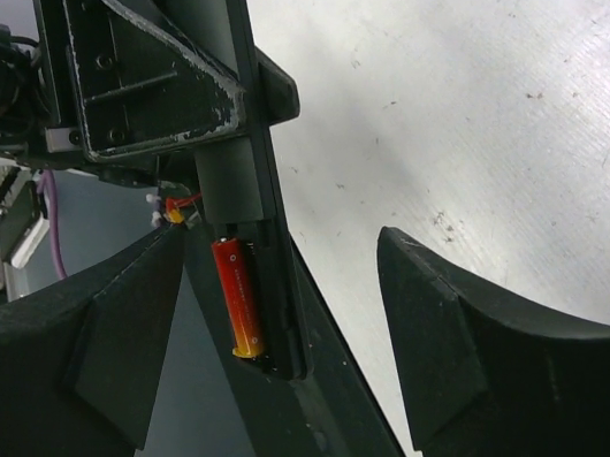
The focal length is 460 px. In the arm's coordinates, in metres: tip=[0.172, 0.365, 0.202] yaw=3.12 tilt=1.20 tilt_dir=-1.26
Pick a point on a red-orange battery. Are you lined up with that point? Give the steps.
Red-orange battery: at (227, 250)
Spot straight below the gripper: (278, 236)
Error right in the picture ≈ -0.020 m
Error up in the picture ≈ -0.004 m
Picture right, in the arm's axes = (cos(yaw), sin(yaw)) = (cos(3.12), sin(3.12)) = (-1.000, 0.022)
Picture up, in the arm's axes = (-sin(yaw), cos(yaw)) = (-0.022, -1.000)
Move = error right × picture right + error up × picture up = -0.020 × (-1.000, 0.022) + (-0.004) × (-0.022, -1.000) = (0.020, 0.004) m
New position = tip + move = (0.172, 0.365) + (0.020, 0.004) = (0.192, 0.369) m
Distance to move = √(0.020² + 0.004²) = 0.02040 m
Lined up (within 0.02 m)? 0.02040 ≥ 0.02, so no
